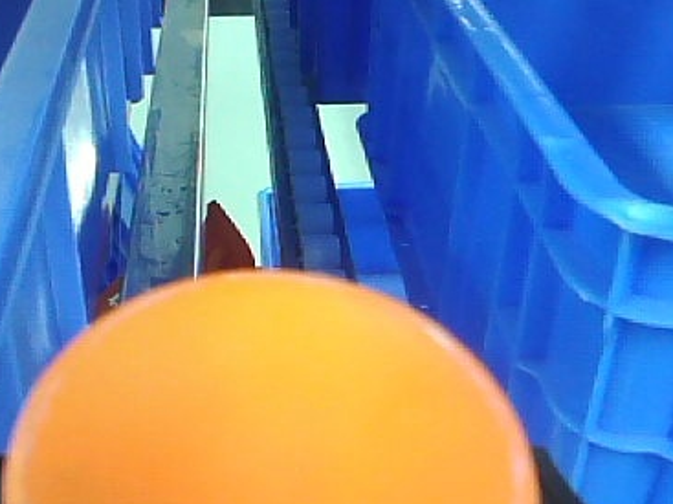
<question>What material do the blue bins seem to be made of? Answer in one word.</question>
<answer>Plastic</answer>
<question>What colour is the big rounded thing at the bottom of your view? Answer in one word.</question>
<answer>Orange</answer>
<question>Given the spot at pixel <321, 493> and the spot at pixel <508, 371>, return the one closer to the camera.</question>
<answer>the spot at pixel <321, 493></answer>
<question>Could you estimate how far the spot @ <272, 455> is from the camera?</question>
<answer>about 7.9 centimetres</answer>
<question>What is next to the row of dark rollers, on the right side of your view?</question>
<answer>A blue bin</answer>
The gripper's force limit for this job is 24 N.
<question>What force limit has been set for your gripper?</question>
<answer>24 N</answer>
